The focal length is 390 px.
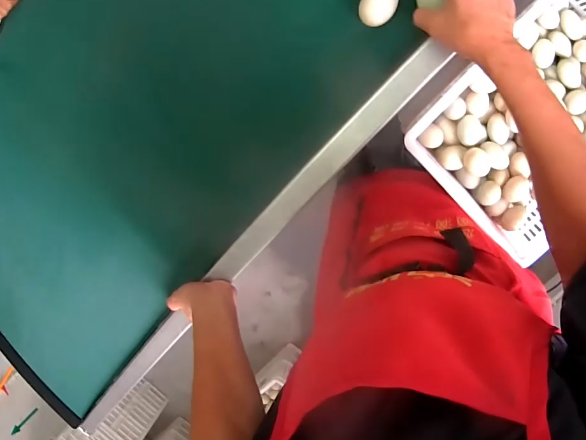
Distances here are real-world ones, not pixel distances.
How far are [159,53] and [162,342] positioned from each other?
51.4 centimetres

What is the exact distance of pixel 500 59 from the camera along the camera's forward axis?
1.081ft

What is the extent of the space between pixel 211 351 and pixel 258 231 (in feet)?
0.62

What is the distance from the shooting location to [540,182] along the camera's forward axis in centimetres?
33.6

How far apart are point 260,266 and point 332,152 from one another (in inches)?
42.17

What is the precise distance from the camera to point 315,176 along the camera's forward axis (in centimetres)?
51.5

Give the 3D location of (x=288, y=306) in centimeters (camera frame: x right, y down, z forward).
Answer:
(-2.2, 37.3, 165.9)

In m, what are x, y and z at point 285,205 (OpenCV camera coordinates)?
(-0.010, -0.020, 0.537)

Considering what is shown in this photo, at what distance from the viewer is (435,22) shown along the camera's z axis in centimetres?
37.6

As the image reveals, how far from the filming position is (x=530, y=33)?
0.55 m

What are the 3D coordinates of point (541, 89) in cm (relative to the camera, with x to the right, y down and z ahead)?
(24.6, -12.8, 31.6)

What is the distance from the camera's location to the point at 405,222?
1.884ft

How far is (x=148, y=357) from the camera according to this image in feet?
2.35

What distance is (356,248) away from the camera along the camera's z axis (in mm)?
561

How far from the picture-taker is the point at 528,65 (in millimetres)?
321
